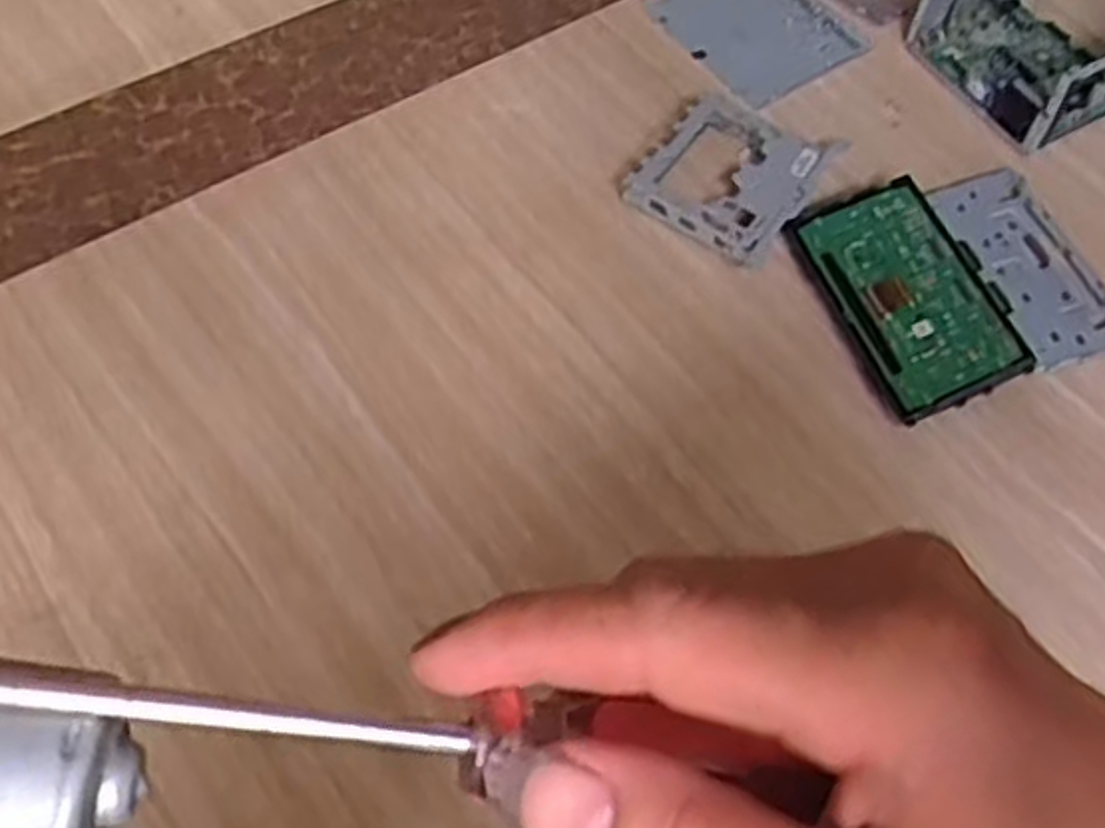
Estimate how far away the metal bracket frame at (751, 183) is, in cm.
101.4
